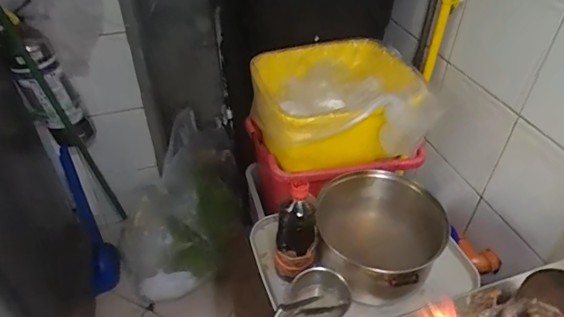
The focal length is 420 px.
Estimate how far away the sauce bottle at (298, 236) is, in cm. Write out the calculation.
Opposite edges: (300, 180), (289, 281)
True size ~ 20.9 cm
Size in pixels = sqrt((300 - 289)**2 + (281 - 180)**2) = 102 px
Distance from the camera = focal length * true size / size in pixels = 420 * 20.9 / 102 = 86.1 cm
